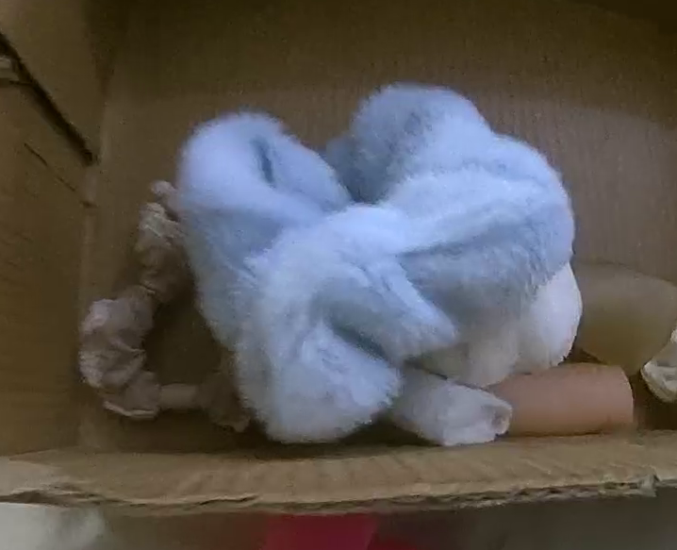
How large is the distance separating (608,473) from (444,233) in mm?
47

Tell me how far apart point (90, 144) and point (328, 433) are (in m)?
0.14

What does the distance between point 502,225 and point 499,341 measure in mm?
27

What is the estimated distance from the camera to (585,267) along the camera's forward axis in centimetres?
17.3

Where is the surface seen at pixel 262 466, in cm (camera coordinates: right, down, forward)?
(-1.2, 2.9, 8.4)

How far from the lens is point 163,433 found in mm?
154

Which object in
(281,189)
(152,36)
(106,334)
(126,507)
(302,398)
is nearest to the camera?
(126,507)

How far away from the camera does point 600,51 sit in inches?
8.14

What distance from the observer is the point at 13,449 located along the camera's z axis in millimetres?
116

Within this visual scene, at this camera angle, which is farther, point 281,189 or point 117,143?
point 117,143

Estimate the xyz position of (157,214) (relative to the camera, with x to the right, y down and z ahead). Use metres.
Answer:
(-0.050, -0.019, 0.159)

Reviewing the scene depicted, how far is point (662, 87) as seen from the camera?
205 mm

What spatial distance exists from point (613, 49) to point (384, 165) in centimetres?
14.4

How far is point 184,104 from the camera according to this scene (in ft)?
0.62

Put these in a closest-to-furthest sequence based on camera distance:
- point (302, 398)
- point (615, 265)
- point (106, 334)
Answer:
point (302, 398)
point (106, 334)
point (615, 265)

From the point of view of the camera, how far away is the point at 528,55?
20.3 cm

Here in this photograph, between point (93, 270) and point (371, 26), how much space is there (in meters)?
0.13

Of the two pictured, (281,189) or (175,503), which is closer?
(175,503)

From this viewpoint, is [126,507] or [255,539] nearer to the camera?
[126,507]

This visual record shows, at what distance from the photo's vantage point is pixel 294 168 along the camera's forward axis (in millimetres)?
133

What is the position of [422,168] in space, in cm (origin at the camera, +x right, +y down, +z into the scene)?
(1.6, -2.2, 11.4)

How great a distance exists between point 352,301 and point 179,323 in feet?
0.28

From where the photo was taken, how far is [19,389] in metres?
0.12
